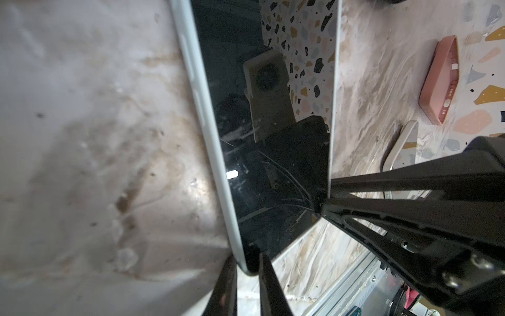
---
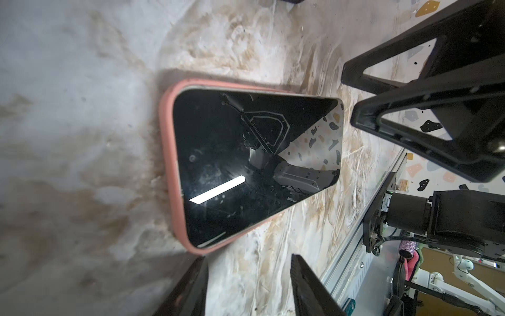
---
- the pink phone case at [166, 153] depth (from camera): 73 mm
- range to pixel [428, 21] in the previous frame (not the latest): 175 mm
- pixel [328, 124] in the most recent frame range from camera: 147 mm
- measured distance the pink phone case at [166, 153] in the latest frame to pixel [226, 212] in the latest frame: 40 mm
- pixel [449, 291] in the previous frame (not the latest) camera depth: 90 mm
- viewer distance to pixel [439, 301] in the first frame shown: 94 mm
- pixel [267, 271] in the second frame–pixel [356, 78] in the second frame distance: 157 mm
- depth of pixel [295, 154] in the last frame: 124 mm
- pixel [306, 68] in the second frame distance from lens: 145 mm
